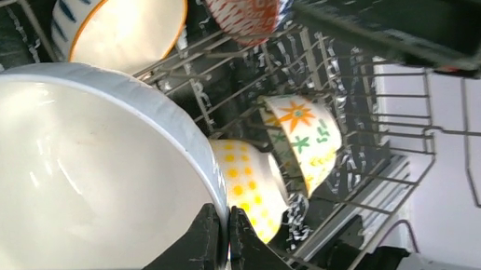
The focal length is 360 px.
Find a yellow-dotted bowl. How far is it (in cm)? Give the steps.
Location: (255, 188)
Edge pixels: (240, 140), (269, 239)
Span in the image = sqrt((269 - 240)^2 + (239 - 140)^2) = 103 px
Actual span: about 8.9 cm
Distance = focal length * actual span / span in the image = 360 * 8.9 / 103 = 31.1 cm
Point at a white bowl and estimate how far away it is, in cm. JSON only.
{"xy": [119, 15], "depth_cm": 28.9}
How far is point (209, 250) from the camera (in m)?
0.09
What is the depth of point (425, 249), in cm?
89.9
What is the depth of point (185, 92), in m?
0.41
